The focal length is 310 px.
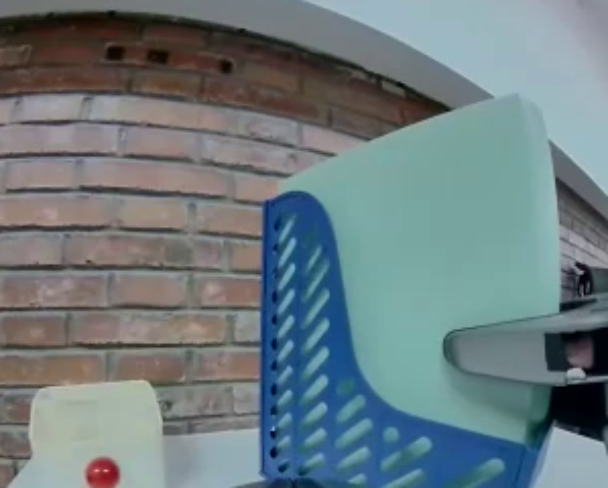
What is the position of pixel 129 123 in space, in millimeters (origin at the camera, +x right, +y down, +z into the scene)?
(-269, -203, 455)

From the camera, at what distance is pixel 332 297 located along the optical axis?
0.796 feet

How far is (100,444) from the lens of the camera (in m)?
0.185

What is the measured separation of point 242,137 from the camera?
527 millimetres

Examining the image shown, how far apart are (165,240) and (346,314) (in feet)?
1.077

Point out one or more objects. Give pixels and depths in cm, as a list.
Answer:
- folder (452, 267): 18.2 cm

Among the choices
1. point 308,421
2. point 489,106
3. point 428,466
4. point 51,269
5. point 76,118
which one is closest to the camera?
point 428,466

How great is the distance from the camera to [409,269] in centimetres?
20.3

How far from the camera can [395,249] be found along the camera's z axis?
0.214 m

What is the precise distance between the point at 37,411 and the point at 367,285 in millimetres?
307

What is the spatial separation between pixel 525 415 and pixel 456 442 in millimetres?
45

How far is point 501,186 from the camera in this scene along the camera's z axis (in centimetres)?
16.9

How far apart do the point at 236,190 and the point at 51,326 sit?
1.150 feet

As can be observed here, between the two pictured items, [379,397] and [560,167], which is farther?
[560,167]

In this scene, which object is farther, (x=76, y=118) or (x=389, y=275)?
(x=76, y=118)

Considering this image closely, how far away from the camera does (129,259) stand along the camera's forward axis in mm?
419

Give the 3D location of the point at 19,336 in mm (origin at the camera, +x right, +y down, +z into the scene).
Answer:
(-411, 106, 331)

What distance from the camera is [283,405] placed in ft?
0.854
